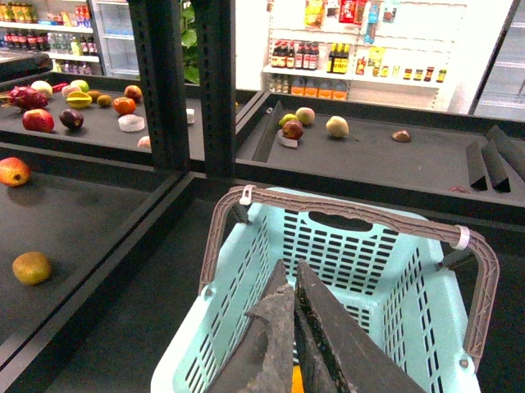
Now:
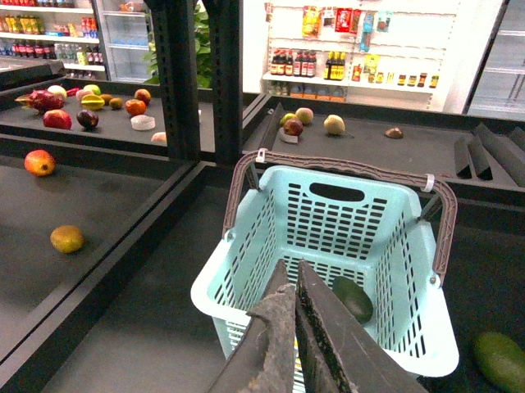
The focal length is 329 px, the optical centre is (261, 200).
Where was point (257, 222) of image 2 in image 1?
[246, 261]
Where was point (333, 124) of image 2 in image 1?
[336, 126]
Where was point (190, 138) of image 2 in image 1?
[177, 146]
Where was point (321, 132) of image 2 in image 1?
[323, 134]
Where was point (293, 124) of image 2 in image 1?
[292, 126]
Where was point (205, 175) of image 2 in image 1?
[193, 188]
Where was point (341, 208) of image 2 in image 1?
[345, 238]
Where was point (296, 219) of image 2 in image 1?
[293, 247]
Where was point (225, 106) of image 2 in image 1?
[214, 113]
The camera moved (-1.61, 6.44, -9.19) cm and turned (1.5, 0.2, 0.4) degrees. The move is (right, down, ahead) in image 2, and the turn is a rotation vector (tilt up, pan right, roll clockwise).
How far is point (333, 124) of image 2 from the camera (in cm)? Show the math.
In image 1: (336, 126)
Lens distortion: small
Corrected for the turn = (336, 126) rotated by (-1.5, -0.2, -0.4) degrees = (334, 135)
Disparity in y = 135 − 124 = 11 px
Pixels from centre = 135 − 200 = -65 px
Depth = (focal length × move down − pixels from centre × move ahead) ÷ disparity = (329 × 6.44 − (-65) × (-9.19)) ÷ 11 = (2118.76 − 597.35) ÷ 11 = 1521.41 ÷ 11 = 138.3 cm
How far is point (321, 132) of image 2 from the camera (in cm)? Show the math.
In image 1: (323, 134)
Lens distortion: small
Corrected for the turn = (323, 134) rotated by (-1.5, -0.2, -0.4) degrees = (321, 143)
Disparity in y = 143 − 132 = 11 px
Pixels from centre = 143 − 200 = -57 px
Depth = (focal length × move down − pixels from centre × move ahead) ÷ disparity = (329 × 6.44 − (-57) × (-9.19)) ÷ 11 = (2118.76 − 523.83) ÷ 11 = 1594.93 ÷ 11 = 145.0 cm
